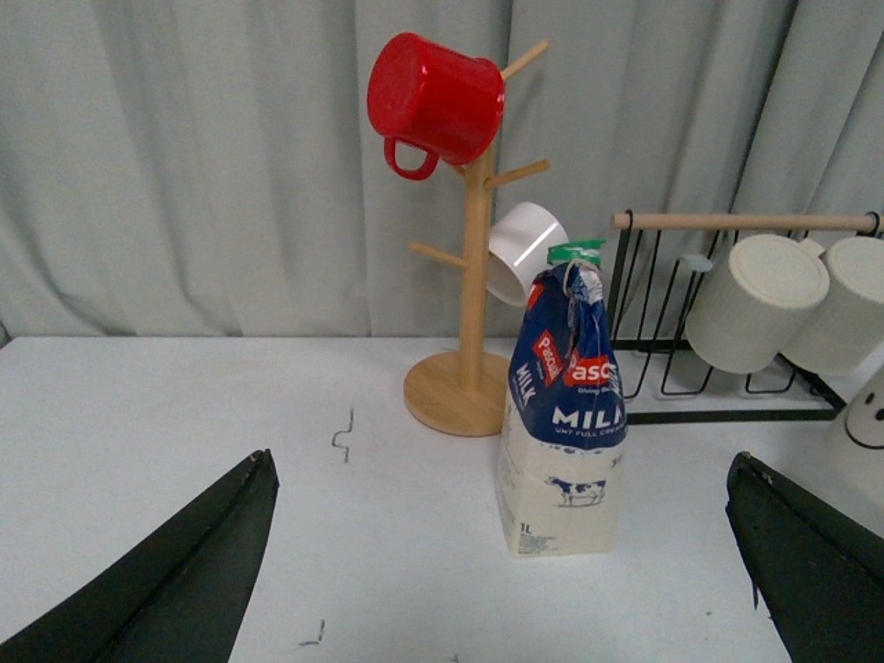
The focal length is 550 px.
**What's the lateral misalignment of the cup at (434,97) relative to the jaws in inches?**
left by 0.5

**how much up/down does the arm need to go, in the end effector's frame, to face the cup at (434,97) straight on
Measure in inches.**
up by 1.1

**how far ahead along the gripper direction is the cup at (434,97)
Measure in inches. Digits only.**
11.6

